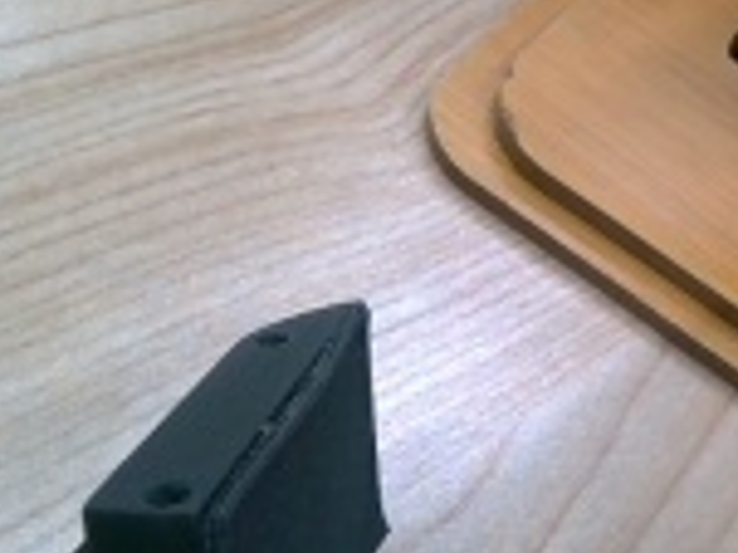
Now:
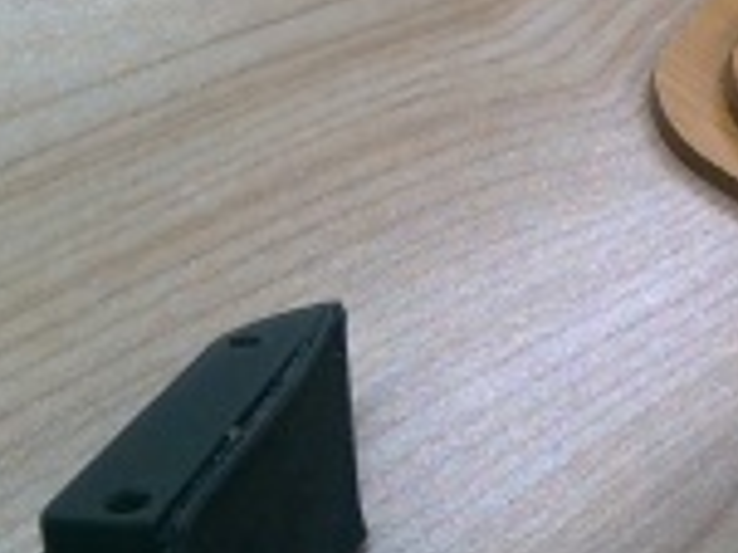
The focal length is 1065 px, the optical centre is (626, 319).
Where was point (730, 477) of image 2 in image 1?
[478, 465]
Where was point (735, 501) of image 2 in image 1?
[481, 487]
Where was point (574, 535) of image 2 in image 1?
hidden
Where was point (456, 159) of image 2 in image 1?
[236, 169]
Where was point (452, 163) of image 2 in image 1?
[231, 173]
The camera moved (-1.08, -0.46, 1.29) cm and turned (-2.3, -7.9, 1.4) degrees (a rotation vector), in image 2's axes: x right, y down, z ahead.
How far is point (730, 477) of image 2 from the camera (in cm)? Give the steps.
Match in image 1: (478, 465)
Lens distortion: small
With the camera's turn undone = (478, 465) rotated by (2.3, 7.9, -1.4) degrees = (629, 422)
Shift in x = 629 - 730 = -101 px
Pixels from centre = 629 - 626 = 3 px
Depth = (focal length · move right - pixels from centre · move ahead) / shift = (1065 · (-1.08) - 3 · 1.29) / (-101) = (-1150.2 - 3.87) / (-101) = -1154.07 / (-101) = 11.4 cm
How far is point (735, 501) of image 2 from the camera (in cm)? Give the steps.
Match in image 1: (481, 487)
Lens distortion: small
With the camera's turn undone = (481, 487) rotated by (2.3, 7.9, -1.4) degrees = (633, 444)
Shift in x = 633 - 735 = -102 px
Pixels from centre = 633 - 626 = 7 px
Depth = (focal length · move right - pixels from centre · move ahead) / shift = (1065 · (-1.08) - 7 · 1.29) / (-102) = (-1150.2 - 9.03) / (-102) = -1159.23 / (-102) = 11.4 cm
